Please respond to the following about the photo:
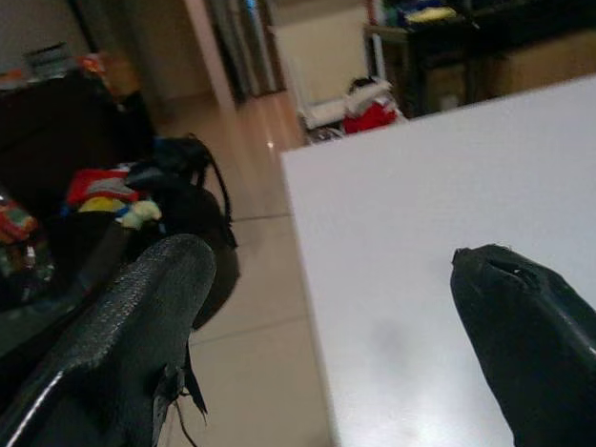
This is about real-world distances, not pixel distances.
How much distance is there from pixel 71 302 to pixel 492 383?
3.160 ft

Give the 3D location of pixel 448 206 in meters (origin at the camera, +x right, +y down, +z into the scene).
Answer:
(0.151, -0.017, 0.390)

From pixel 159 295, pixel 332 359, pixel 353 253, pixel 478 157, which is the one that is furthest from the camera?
pixel 478 157

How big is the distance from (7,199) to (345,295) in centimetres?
120.2

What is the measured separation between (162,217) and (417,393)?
37.34 inches

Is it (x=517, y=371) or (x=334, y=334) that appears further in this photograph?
(x=334, y=334)

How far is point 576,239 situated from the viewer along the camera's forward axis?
313 mm

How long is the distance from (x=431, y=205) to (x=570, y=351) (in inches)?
13.79

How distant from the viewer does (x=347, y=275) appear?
1.098 feet

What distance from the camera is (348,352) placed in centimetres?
26.7

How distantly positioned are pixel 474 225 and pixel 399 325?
0.457 feet

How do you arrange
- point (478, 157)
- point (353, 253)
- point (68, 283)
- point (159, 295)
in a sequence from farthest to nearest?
point (68, 283), point (478, 157), point (353, 253), point (159, 295)

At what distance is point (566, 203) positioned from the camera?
0.355 meters

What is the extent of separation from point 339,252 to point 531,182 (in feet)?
0.702

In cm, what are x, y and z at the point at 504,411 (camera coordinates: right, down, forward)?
(4.3, 3.9, 8.0)

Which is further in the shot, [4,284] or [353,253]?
[4,284]

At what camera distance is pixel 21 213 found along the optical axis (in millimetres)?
1132

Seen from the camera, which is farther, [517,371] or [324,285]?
[324,285]

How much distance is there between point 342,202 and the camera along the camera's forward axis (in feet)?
1.446

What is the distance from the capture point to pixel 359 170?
0.500m

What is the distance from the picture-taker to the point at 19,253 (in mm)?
1085

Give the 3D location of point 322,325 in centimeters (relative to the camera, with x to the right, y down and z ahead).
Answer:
(1.9, 7.7, 29.2)

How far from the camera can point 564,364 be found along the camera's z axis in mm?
64
